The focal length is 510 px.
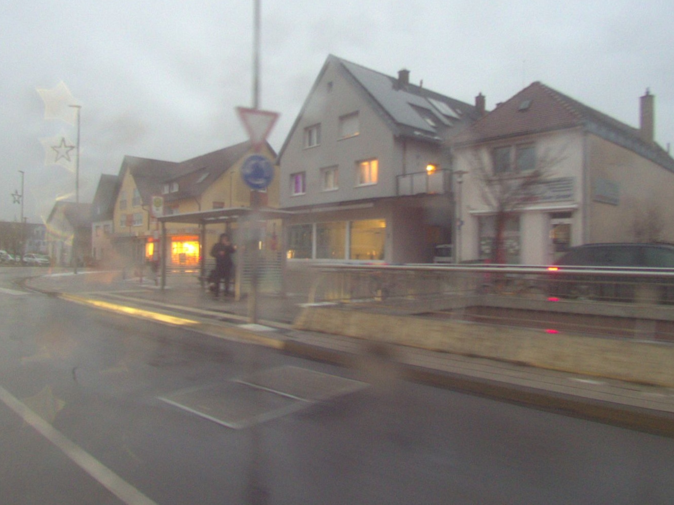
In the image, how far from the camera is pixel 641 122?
28900 millimetres

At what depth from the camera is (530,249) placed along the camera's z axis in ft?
72.4

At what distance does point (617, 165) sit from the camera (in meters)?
22.6

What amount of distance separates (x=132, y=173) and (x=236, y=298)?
155ft

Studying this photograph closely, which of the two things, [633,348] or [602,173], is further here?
[602,173]

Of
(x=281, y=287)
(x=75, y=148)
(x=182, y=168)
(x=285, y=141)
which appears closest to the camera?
(x=281, y=287)

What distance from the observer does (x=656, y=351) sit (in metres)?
9.78

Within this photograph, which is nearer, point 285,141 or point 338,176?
point 338,176

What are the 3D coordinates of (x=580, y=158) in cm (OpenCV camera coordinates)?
(948, -361, 2081)

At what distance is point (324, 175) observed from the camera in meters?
30.7

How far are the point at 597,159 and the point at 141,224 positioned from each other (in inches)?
1783

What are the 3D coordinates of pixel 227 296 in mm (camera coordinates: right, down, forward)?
(-3082, 1190, 14100)

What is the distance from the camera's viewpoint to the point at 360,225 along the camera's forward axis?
110ft

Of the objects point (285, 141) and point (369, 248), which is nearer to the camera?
point (369, 248)

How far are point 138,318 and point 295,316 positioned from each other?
141 inches

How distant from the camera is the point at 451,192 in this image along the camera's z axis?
24449 millimetres

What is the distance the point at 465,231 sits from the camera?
24.0 m

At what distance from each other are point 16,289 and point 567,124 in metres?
21.9

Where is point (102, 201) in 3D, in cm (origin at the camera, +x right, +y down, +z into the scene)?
(-3208, -679, 6695)

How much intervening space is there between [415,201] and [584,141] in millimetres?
7478

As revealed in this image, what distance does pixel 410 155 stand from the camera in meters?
27.1

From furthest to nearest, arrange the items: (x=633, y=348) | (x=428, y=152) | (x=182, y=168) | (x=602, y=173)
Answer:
1. (x=182, y=168)
2. (x=428, y=152)
3. (x=602, y=173)
4. (x=633, y=348)

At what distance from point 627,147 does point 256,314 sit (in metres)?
20.4
